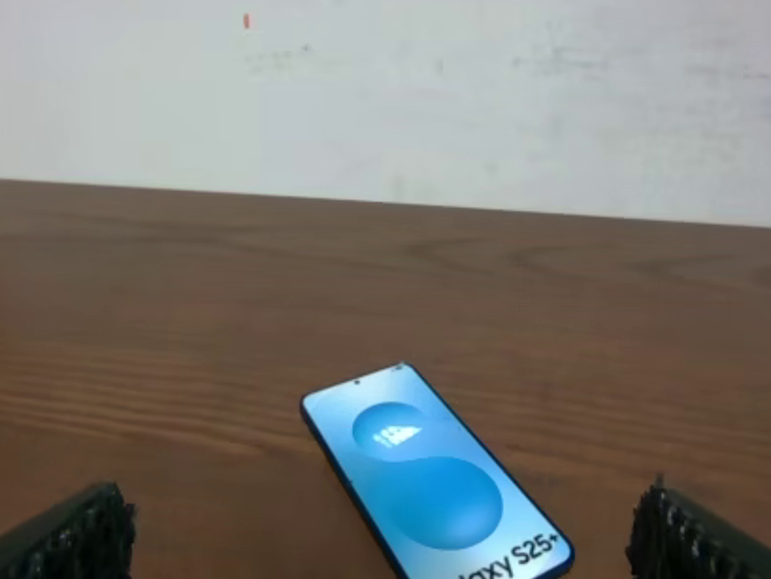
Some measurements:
**Gripper needs to go left or right to reach the phone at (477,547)?**
right

**Determine the axial distance between the fingertips and the phone. A rough figure will do. Don't use digits.**
twelve centimetres

**Compute the up-down displacement of the phone from the gripper's pointing axis in the tool frame. A rough figure will do. Don't use digits.**
fourteen centimetres down

